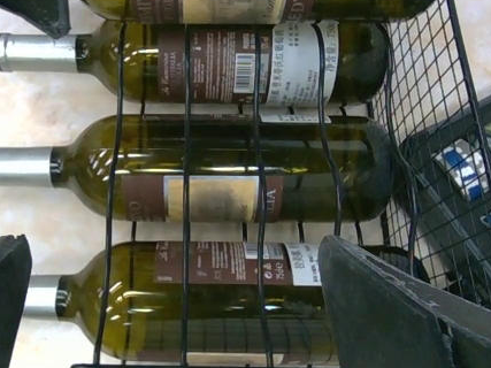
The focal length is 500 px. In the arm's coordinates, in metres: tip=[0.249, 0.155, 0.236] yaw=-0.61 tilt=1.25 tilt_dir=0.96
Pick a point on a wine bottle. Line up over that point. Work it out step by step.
Wine bottle: pixel (73, 167)
Going straight down, the gripper lands at: (177, 312)
Error right in the image ≈ -0.071 m
Error up in the image ≈ 0.096 m
Image right, in the arm's axes = (cos(yaw), sin(yaw)) = (cos(-0.61), sin(-0.61)) = (0.820, -0.573)
Image up, in the arm's axes = (-sin(yaw), cos(yaw)) = (0.573, 0.820)
Move = error right × image right + error up × image up = -0.071 × (0.820, -0.573) + 0.096 × (0.573, 0.820) = (-0.003, 0.119) m
New position = tip + move = (0.249, 0.155) + (-0.003, 0.119) = (0.246, 0.274) m
Length of the move = √((-0.003)² + 0.119²) = 0.119 m
Lined up to begin with (within 0.02 m)? 0.119 ≥ 0.02, so no
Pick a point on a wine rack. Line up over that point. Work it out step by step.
Wine rack: pixel (417, 52)
Going straight down, the gripper lands at: (177, 312)
Error right in the image ≈ 0.208 m
Error up in the image ≈ 0.227 m
Image right, in the arm's axes = (cos(yaw), sin(yaw)) = (cos(-0.61), sin(-0.61)) = (0.820, -0.573)
Image up, in the arm's axes = (-sin(yaw), cos(yaw)) = (0.573, 0.820)
Move = error right × image right + error up × image up = 0.208 × (0.820, -0.573) + 0.227 × (0.573, 0.820) = (0.301, 0.067) m
New position = tip + move = (0.249, 0.155) + (0.301, 0.067) = (0.550, 0.222) m
Length of the move = √(0.301² + 0.067²) = 0.308 m
Lined up to begin with (within 0.02 m)? 0.308 ≥ 0.02, so no
